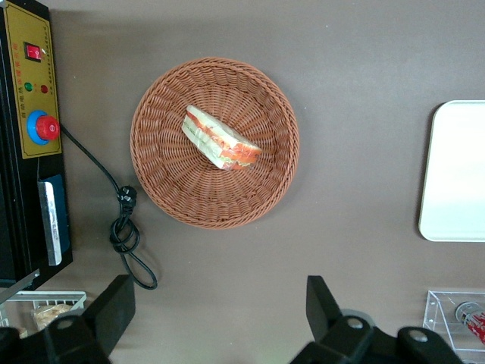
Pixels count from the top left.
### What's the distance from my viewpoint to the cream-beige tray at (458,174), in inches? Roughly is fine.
21 in

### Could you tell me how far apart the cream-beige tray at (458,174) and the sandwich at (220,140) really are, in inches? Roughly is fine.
18 in

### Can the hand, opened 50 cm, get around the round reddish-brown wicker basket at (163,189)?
yes

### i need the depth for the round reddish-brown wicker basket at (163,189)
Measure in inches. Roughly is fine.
21 in

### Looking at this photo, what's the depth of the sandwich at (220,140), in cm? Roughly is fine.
44 cm

